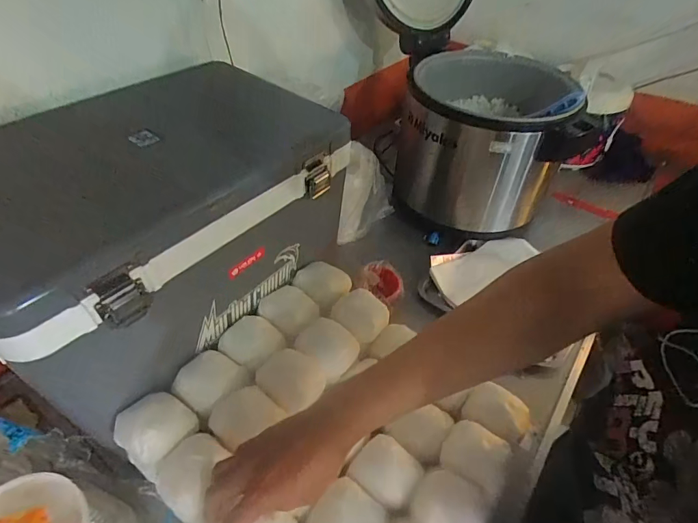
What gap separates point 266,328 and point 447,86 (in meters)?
0.772

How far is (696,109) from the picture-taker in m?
1.086

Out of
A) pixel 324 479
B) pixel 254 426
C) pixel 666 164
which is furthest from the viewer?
pixel 666 164

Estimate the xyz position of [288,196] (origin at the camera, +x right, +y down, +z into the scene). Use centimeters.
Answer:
(-8.2, -8.8, 55.4)

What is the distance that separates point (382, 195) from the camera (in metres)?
0.953

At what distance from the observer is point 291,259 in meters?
0.645

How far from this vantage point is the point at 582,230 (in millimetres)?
1429

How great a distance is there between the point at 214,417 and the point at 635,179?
1280mm

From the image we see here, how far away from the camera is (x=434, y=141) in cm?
85.4

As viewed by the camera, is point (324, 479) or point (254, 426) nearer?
point (324, 479)

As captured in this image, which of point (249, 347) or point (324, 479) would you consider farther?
point (249, 347)

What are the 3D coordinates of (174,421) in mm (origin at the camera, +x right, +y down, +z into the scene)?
(-207, 190, 487)

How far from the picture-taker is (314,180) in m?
0.574

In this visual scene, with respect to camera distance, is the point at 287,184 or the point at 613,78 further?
the point at 613,78

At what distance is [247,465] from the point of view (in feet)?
1.304

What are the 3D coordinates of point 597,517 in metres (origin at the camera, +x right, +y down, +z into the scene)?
(0.214, 0.220, 0.352)

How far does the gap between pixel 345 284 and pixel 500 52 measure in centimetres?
76.3

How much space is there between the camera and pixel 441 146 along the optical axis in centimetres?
85.2

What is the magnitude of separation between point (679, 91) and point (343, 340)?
1153mm

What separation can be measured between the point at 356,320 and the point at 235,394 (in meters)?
0.199

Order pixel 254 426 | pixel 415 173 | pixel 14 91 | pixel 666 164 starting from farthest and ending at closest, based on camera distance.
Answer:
pixel 666 164 > pixel 415 173 > pixel 14 91 > pixel 254 426

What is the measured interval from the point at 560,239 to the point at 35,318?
1502mm

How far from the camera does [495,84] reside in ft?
3.446
